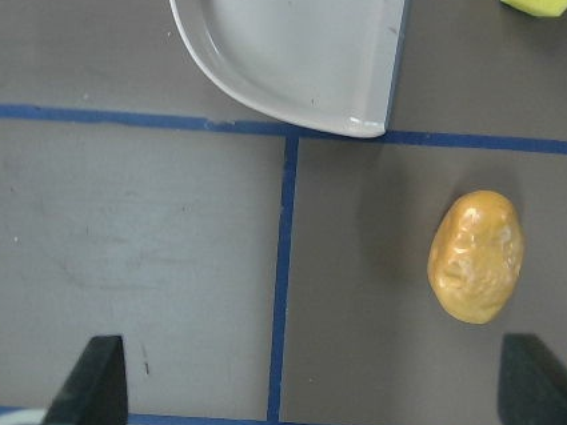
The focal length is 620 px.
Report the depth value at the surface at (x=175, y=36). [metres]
0.444 metres

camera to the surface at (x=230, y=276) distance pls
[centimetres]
47.9 centimetres

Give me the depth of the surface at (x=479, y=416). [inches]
19.9 inches

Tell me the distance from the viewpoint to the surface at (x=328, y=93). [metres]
0.449 metres

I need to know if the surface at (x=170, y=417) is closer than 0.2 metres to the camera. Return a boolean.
false

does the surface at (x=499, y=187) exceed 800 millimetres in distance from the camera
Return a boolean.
false

